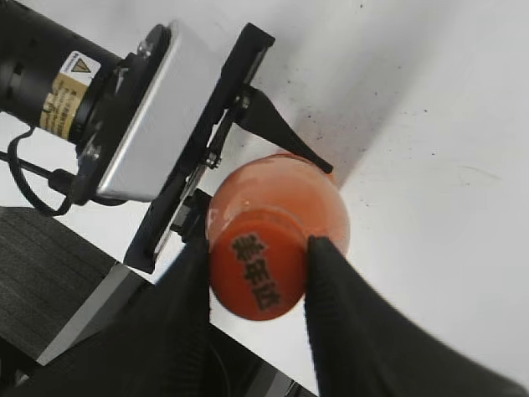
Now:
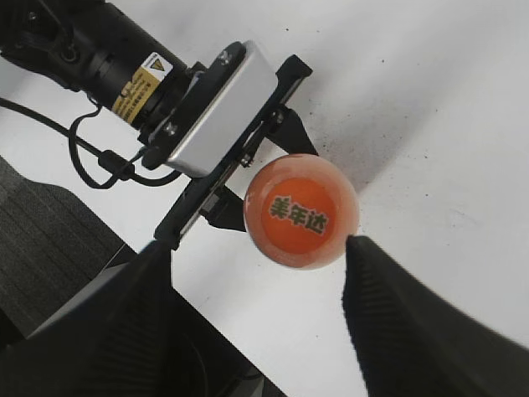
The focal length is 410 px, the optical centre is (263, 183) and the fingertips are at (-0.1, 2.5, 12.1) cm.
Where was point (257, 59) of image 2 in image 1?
[187, 42]
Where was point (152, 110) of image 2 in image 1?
[86, 122]
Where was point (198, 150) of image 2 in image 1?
[135, 170]
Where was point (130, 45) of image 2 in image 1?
[41, 48]
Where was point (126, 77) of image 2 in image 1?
[45, 88]
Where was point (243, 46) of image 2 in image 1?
[166, 29]
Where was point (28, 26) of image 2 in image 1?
out of view
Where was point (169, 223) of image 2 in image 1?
[139, 244]
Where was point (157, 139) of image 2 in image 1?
[84, 165]
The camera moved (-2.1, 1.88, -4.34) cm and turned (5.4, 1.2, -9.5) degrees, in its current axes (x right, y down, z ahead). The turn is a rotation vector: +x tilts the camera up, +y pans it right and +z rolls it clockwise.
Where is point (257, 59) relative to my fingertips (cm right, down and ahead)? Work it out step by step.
Match in image 1: (187, 42)
Lens distortion: small
Without the rotation = (187, 42) rotated by (-5.4, -1.2, 9.5) degrees = (201, 72)
Shift in x = 201 − 257 = -56 px
Pixels from centre = 201 − 263 = -62 px
Depth = (focal length × move right − pixels from centre × move ahead) ÷ shift = (410 × (-2.1) − (-62) × (-4.34)) ÷ (-56) = (-861 − 269.08) ÷ (-56) = -1130.08 ÷ (-56) = 20.2 cm
Right of the camera = (x − centre x) × depth ÷ focal length = (257 − 263) × 20.2 ÷ 410 = -0.3 cm
Down from the camera = (y − centre y) × depth ÷ focal length = (59 − 183) × 20.2 ÷ 410 = -6.1 cm
From the fingertips = (right, down, depth) − fingertips = (-0.3, -6.1, 20.2) − (-0.1, 2.5, 12.1) = (-0.2, -8.6, 8.1) cm
Is that point where the fingertips would close? no
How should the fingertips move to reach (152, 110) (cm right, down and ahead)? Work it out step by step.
Match in image 1: (86, 122)
Lens distortion: small
Without the rotation = (86, 122) rotated by (-5.4, -1.2, 9.5) degrees = (87, 132)
Shift in x = 87 − 152 = -65 px
Pixels from centre = 87 − 263 = -176 px
Depth = (focal length × move right − pixels from centre × move ahead) ÷ shift = (410 × (-2.1) − (-176) × (-4.34)) ÷ (-65) = (-861 − 763.84) ÷ (-65) = -1624.84 ÷ (-65) = 25.0 cm
Right of the camera = (x − centre x) × depth ÷ focal length = (152 − 263) × 25.0 ÷ 410 = -6.8 cm
Down from the camera = (y − centre y) × depth ÷ focal length = (110 − 183) × 25.0 ÷ 410 = -4.5 cm
From the fingertips = (right, down, depth) − fingertips = (-6.8, -4.5, 25.0) − (-0.1, 2.5, 12.1) = (-6.7, -7.0, 12.9) cm
Is that point where the fingertips would close? no
